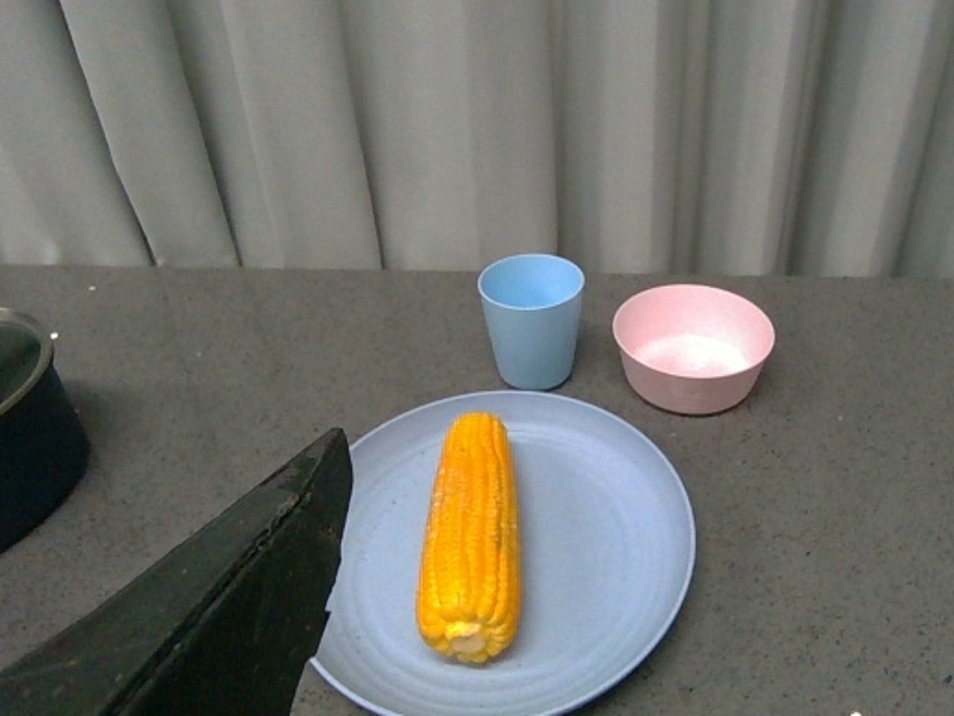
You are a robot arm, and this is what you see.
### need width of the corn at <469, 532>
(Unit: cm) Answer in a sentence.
The real-world width of the corn at <469, 532> is close to 4.9cm.

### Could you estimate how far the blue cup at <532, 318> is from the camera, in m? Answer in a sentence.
The blue cup at <532, 318> appears at a camera distance of 0.507m.

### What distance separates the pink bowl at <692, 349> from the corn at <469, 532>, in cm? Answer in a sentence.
Measured point to point, the pink bowl at <692, 349> and the corn at <469, 532> are 27.0cm apart.

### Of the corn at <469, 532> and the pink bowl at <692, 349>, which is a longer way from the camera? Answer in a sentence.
In terms of distance to the camera, between the corn at <469, 532> and the pink bowl at <692, 349> the larger belongs to the pink bowl.

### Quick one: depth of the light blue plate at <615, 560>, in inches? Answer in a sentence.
Measured from the camera, the light blue plate at <615, 560> is 16.3in away.

